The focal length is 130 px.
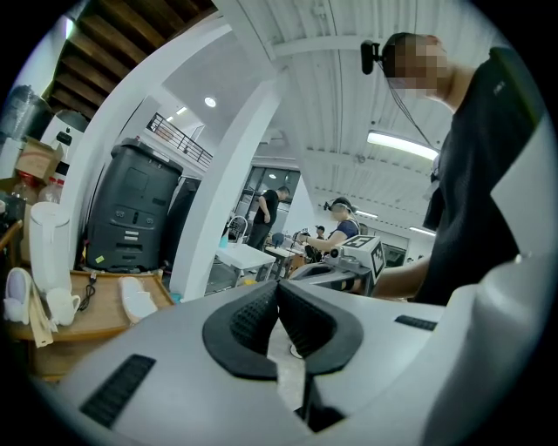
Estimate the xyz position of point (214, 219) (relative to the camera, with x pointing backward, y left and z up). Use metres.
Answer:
(-0.931, 0.481, -0.004)

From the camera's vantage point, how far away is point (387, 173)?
2.241 metres

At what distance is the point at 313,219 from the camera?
19.420ft

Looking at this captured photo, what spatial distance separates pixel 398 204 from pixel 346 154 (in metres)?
2.960

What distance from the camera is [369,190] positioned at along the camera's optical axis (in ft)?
11.507

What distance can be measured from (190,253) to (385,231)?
21.547 feet

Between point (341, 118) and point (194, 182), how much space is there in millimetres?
2288

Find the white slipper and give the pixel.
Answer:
(138,300)

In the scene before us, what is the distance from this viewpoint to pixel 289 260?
2.652m

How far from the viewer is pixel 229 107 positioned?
2871 mm

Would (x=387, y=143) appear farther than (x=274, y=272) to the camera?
No

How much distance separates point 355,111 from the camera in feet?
4.741

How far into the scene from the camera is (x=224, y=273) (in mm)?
1675

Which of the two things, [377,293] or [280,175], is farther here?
[280,175]

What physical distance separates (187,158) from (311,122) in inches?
209.02

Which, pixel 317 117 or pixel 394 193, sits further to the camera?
pixel 394 193

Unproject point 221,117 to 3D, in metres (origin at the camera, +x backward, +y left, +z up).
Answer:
(-3.296, 1.746, 3.202)

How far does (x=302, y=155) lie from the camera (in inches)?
110.22
